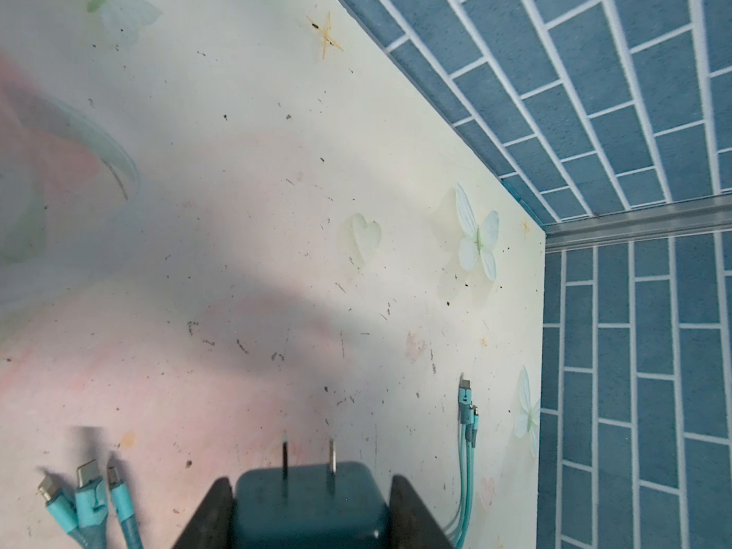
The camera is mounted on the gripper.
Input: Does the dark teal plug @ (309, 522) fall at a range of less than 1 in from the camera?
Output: no
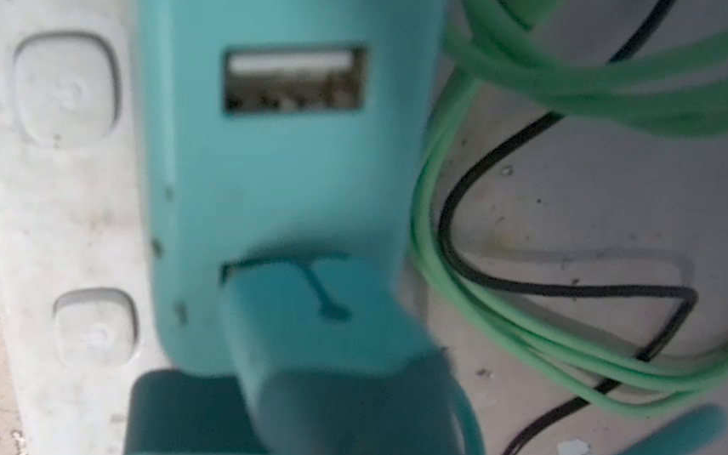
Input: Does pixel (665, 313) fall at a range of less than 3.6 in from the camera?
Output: no
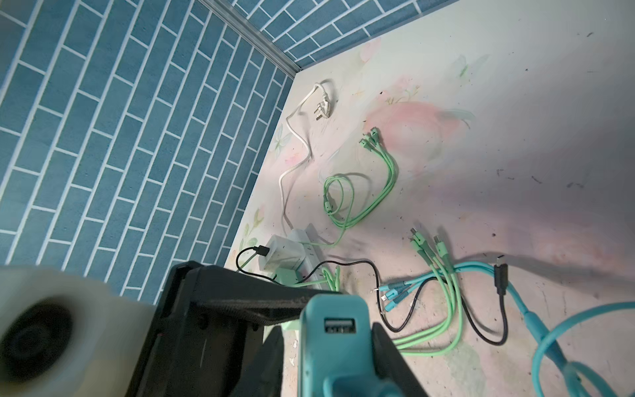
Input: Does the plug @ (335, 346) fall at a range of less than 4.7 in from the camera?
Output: yes
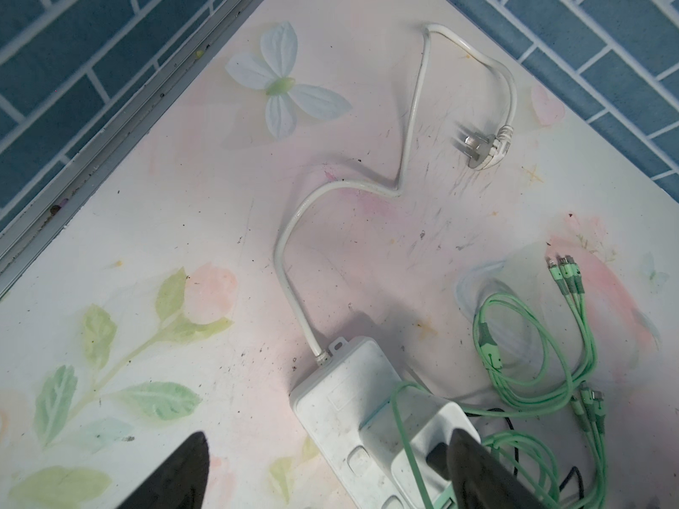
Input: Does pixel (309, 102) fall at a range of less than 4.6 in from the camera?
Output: no
